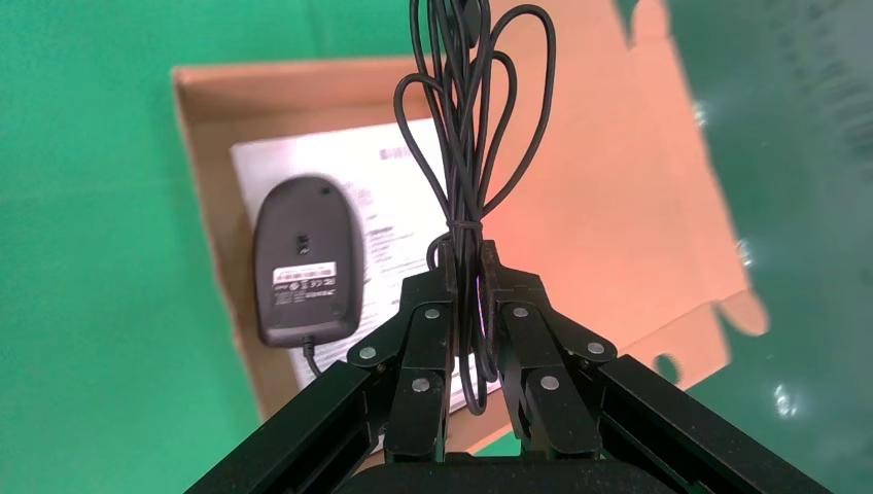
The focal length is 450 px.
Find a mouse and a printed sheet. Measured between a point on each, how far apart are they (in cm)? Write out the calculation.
Mouse: at (307, 258), depth ≈ 25.3 cm
Printed sheet: at (402, 195), depth ≈ 32.1 cm
Gap in the image plane ≈ 6.5 cm
Depth gap = 32.1 - 25.3 = 6.8 cm
Total distance = √(gap in the image plane² + depth gap²) = √(6.5² + 6.8²) = 9.4 cm
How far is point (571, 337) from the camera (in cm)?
10.6
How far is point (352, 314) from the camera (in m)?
0.26
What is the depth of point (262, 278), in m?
0.24
